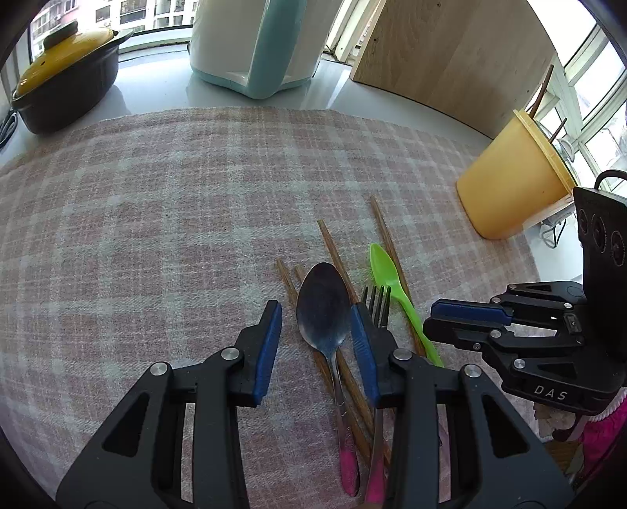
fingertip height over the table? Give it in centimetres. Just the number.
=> 1.6
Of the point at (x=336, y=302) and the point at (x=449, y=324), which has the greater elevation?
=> point at (x=449, y=324)
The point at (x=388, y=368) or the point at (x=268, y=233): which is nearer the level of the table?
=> point at (x=268, y=233)
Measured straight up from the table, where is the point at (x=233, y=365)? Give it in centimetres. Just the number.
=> 5.6
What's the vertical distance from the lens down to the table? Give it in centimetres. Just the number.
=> 14.2
